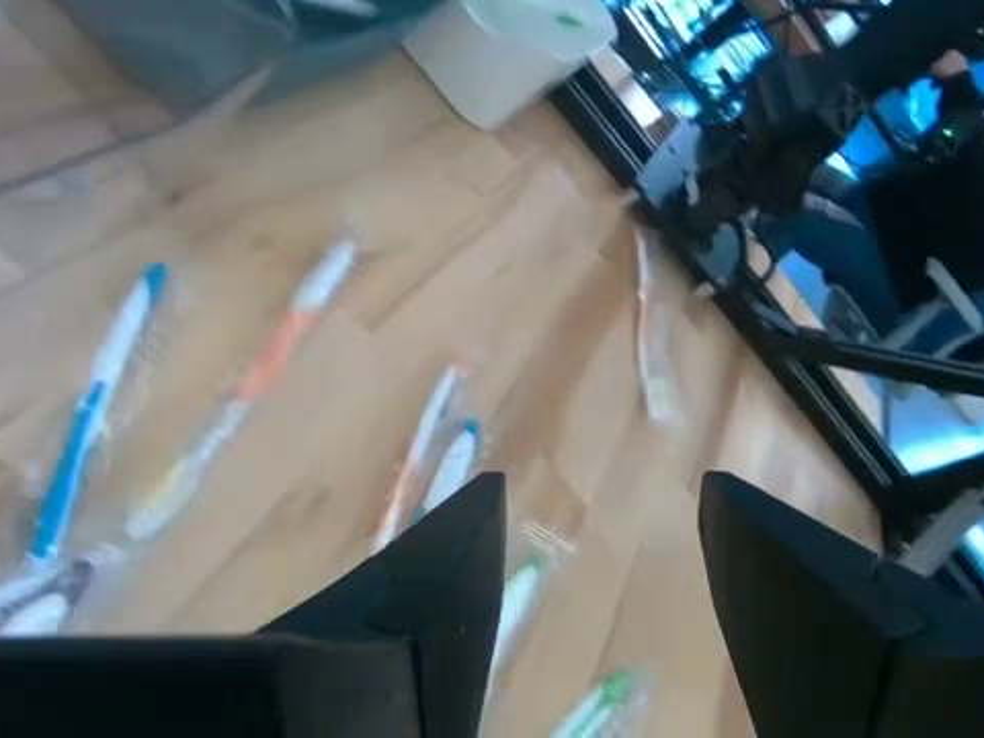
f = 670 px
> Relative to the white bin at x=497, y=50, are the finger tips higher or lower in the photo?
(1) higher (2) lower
2
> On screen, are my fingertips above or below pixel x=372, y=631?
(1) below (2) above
2
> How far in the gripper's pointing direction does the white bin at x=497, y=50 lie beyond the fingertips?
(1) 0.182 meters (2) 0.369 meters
2
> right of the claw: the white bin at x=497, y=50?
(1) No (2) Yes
1
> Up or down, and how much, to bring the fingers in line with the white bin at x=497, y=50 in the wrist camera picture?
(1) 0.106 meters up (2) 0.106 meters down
1
